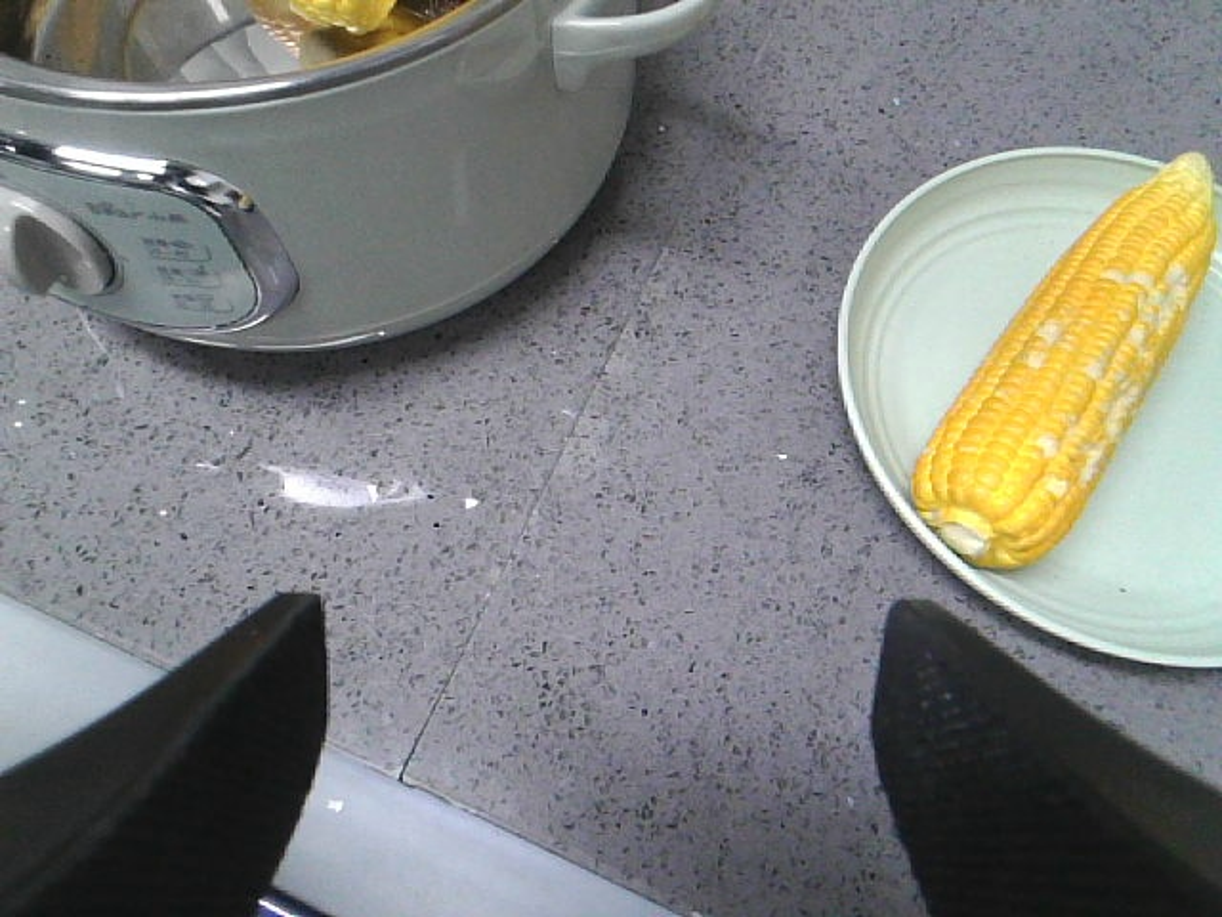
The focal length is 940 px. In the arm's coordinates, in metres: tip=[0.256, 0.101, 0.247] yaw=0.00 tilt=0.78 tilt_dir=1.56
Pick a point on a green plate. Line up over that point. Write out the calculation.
Green plate: pixel (951, 262)
Going straight down, the gripper lands at: (600, 769)
Error right in the picture ≈ 0.130 m
Error up in the picture ≈ 0.183 m
Picture right, in the arm's axes = (cos(yaw), sin(yaw)) = (cos(0.00), sin(0.00)) = (1.000, 0.000)
Picture up, in the arm's axes = (-sin(yaw), cos(yaw)) = (0.000, 1.000)
Move = error right × picture right + error up × picture up = 0.130 × (1.000, 0.000) + 0.183 × (0.000, 1.000) = (0.130, 0.183) m
Target = tip + move = (0.256, 0.101) + (0.130, 0.183) = (0.386, 0.284) m
Distance to move = √(0.130² + 0.183²) = 0.224 m
Lined up before the move (within 0.02 m)? 0.224 ≥ 0.02, so no
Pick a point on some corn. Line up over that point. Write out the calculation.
Corn: pixel (1007, 472)
Going straight down, the gripper lands at: (600, 769)
Error right in the picture ≈ 0.119 m
Error up in the picture ≈ 0.081 m
Picture right, in the arm's axes = (cos(yaw), sin(yaw)) = (cos(0.00), sin(0.00)) = (1.000, 0.000)
Picture up, in the arm's axes = (-sin(yaw), cos(yaw)) = (0.000, 1.000)
Move = error right × picture right + error up × picture up = 0.119 × (1.000, 0.000) + 0.081 × (0.000, 1.000) = (0.119, 0.081) m
Target = tip + move = (0.256, 0.101) + (0.119, 0.081) = (0.375, 0.182) m
Distance to move = √(0.119² + 0.081²) = 0.144 m
Lined up before the move (within 0.02 m)? 0.144 ≥ 0.02, so no
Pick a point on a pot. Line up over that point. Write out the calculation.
Pot: pixel (226, 176)
Going straight down, the gripper lands at: (600, 769)
Error right in the picture ≈ -0.100 m
Error up in the picture ≈ 0.136 m
Picture right, in the arm's axes = (cos(yaw), sin(yaw)) = (cos(0.00), sin(0.00)) = (1.000, 0.000)
Picture up, in the arm's axes = (-sin(yaw), cos(yaw)) = (0.000, 1.000)
Move = error right × picture right + error up × picture up = -0.100 × (1.000, 0.000) + 0.136 × (0.000, 1.000) = (-0.100, 0.136) m
Target = tip + move = (0.256, 0.101) + (-0.100, 0.136) = (0.156, 0.237) m
Distance to move = √((-0.100)² + 0.136²) = 0.169 m
Lined up before the move (within 0.02 m)? 0.169 ≥ 0.02, so no
